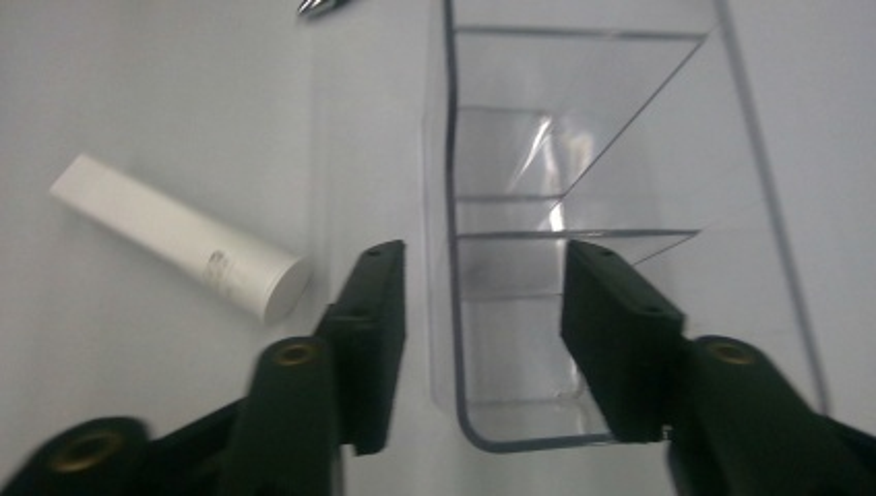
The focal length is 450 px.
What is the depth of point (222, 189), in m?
0.181
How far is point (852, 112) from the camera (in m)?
0.221
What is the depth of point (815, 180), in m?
0.208
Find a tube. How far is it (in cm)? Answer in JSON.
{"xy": [174, 242], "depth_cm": 15.2}
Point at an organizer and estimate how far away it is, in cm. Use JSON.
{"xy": [620, 133], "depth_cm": 20.5}
